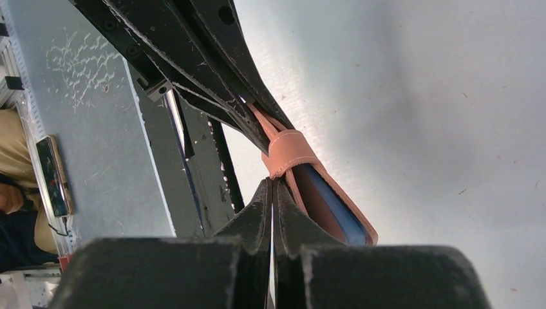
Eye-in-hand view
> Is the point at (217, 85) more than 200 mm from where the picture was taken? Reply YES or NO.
NO
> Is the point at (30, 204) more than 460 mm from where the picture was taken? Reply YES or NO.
YES
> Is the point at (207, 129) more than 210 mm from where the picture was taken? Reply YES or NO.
YES
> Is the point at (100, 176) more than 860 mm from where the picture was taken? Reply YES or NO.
NO
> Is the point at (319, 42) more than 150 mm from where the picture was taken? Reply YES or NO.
YES
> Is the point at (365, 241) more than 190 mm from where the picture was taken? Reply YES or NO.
NO
